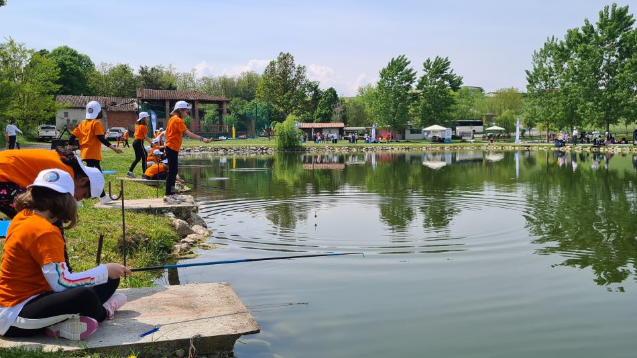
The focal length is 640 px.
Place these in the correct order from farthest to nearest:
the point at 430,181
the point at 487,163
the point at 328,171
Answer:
the point at 487,163
the point at 328,171
the point at 430,181

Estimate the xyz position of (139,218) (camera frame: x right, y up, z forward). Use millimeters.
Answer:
(-2918, -651, 10486)

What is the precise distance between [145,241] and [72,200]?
5172mm

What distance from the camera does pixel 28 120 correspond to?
52.9 meters

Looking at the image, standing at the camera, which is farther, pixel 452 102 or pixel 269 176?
pixel 452 102

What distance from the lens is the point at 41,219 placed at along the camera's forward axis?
425 centimetres

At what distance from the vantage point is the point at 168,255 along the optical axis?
9.51m

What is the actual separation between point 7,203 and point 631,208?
1276cm

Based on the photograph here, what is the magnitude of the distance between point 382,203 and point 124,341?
11.5m

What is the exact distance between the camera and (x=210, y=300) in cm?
566

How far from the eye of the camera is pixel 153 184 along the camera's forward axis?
16.6 m

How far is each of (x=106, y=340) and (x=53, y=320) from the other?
375mm

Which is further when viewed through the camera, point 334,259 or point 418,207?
point 418,207

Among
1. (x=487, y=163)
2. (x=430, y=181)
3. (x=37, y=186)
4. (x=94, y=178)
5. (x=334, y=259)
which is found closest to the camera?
(x=37, y=186)

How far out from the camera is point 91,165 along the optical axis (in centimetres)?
1207

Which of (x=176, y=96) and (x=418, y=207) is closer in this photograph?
(x=418, y=207)

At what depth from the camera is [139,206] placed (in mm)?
11374

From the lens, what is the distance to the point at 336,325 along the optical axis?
21.2ft

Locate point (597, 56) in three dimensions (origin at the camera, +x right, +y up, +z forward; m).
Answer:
(22.49, 9.88, 50.42)

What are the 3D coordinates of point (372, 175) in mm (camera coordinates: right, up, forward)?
(2107, 118, 24683)

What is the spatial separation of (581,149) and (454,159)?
16.1 m

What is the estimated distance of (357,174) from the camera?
25.6m

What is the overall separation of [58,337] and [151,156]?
1296 centimetres
